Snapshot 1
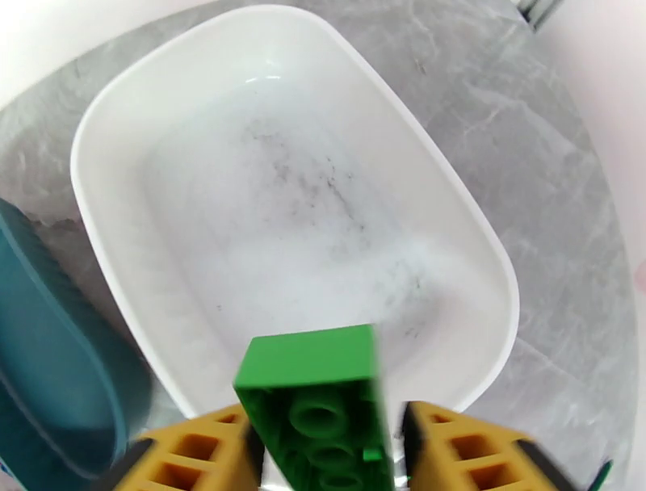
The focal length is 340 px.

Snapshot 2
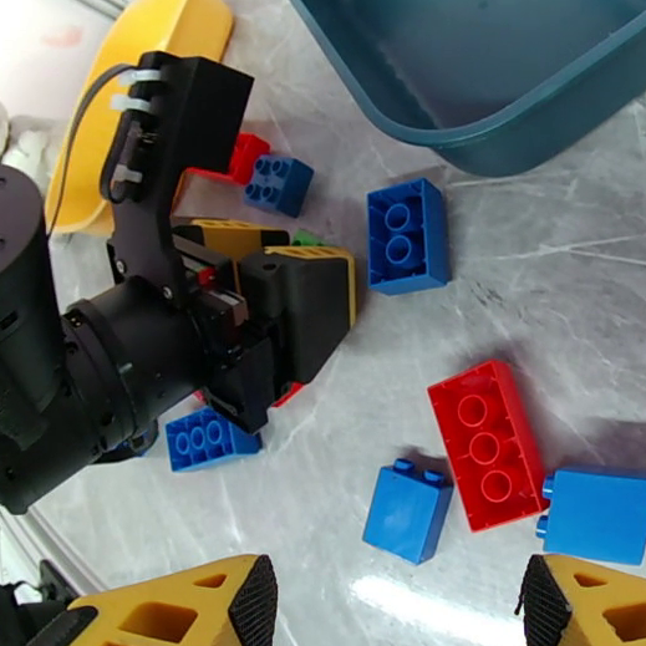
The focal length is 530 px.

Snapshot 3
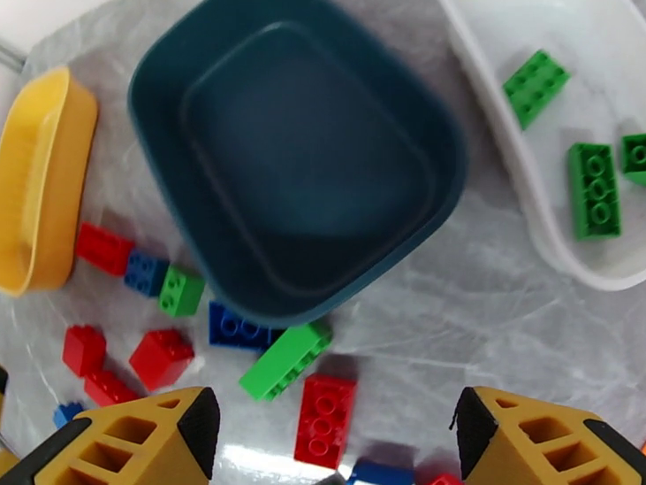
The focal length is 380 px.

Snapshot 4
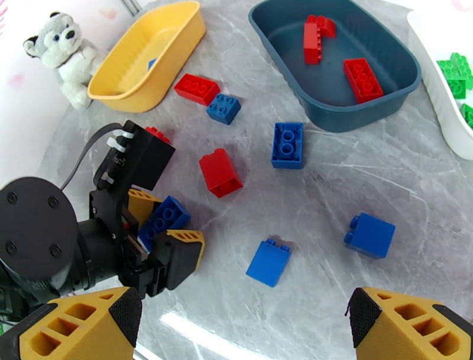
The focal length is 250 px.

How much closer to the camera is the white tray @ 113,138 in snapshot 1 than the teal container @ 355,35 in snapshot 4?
0.143m
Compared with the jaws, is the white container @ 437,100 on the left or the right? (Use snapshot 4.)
right
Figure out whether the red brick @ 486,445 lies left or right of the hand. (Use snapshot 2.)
right
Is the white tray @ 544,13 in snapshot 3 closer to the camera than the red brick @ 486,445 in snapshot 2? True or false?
false
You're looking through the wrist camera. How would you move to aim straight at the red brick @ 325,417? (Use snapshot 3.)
0.007m left, 0.125m down
